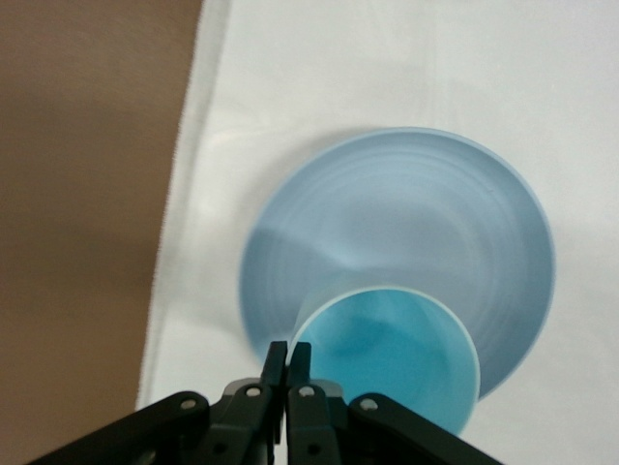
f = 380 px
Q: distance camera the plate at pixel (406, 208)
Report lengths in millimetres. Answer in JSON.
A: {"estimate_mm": 237}
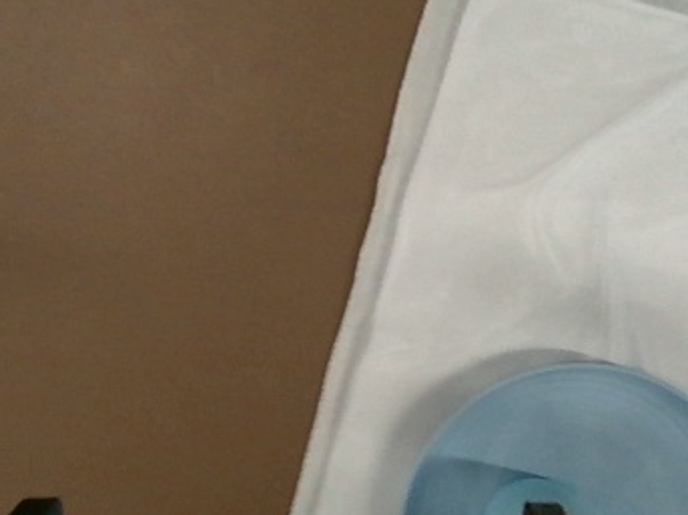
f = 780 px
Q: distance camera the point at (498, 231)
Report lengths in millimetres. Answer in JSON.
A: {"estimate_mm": 432}
